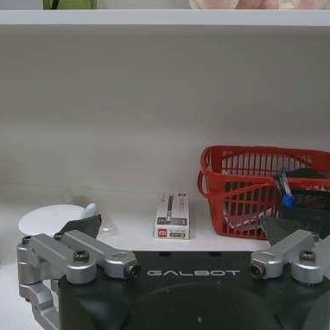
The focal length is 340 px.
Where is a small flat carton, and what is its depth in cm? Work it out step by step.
Position in the image: (171, 216)
Edges: (156, 215), (189, 215)
Span in pixels = 189 - 156 = 33 px
Actual span ≈ 5.8 cm
Depth = focal length · actual span / span in pixels = 340 · 5.8 / 33 = 59.8 cm
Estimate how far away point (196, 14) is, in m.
0.41
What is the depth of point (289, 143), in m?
0.67
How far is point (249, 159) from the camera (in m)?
0.68
